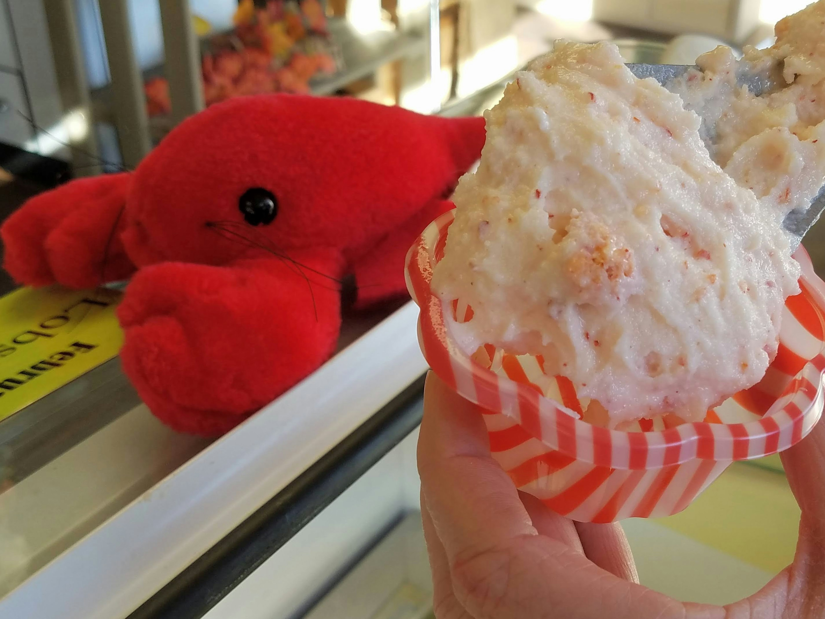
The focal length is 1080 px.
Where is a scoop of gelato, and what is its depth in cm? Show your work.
Pixel: (614, 243)
Opposite edges: (501, 101), (732, 391)
Apparent size = sqrt((732 - 501)^2 + (391 - 101)^2) = 371 px
Actual size: about 6.3 cm
Distance from the camera = focal length * actual size / apparent size = 1080 * 6.3 / 371 = 18.3 cm
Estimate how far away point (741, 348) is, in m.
0.185
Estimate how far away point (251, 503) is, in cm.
24.1
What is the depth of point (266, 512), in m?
0.239
